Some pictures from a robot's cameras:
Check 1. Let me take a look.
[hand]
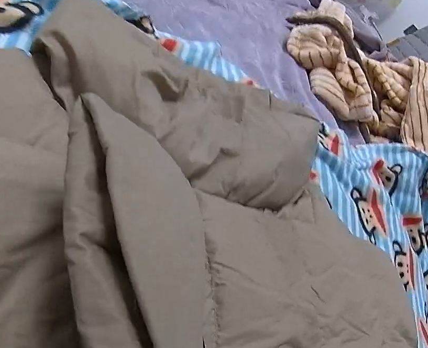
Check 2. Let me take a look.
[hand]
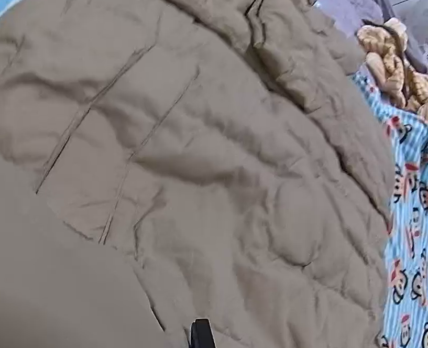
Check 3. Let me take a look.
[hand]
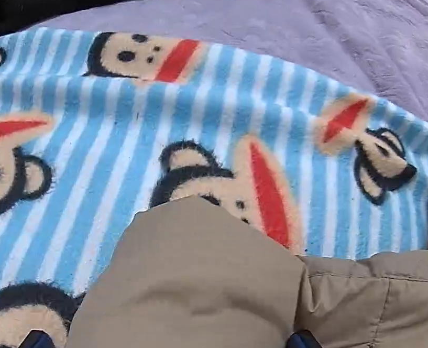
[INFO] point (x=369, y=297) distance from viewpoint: 114 millimetres
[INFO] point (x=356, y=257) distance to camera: 144 millimetres
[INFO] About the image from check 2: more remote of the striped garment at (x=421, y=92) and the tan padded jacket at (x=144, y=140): the striped garment
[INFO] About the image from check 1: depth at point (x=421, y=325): 387 millimetres
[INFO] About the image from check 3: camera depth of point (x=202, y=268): 103 millimetres
